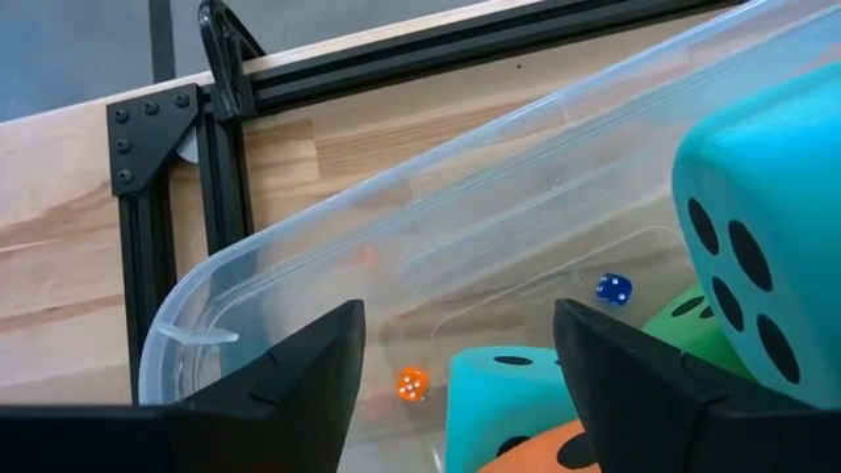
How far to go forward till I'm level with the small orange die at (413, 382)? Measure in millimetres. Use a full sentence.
Along where the gripper points, the separation between its tips and the small orange die at (413, 382) is 102 mm.
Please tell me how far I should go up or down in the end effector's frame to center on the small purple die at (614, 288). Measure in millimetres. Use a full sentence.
The gripper's vertical error to the small purple die at (614, 288), expressed in its own frame, is 47 mm down.
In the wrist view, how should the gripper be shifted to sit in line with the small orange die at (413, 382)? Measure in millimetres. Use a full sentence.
To point right at the small orange die at (413, 382), I need to shift 17 mm to the left and 103 mm down.
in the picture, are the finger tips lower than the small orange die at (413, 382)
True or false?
False.
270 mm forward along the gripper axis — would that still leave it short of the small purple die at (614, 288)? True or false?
False.
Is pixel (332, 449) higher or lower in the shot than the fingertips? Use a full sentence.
Pixel (332, 449) is lower in the shot.
